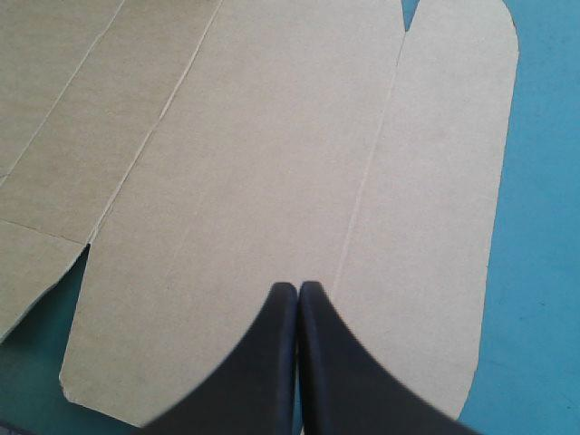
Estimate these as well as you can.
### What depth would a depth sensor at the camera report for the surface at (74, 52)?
42.0 centimeters.

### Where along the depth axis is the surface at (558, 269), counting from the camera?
31.8 centimeters.

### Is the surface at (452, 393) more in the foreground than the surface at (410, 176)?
Yes.

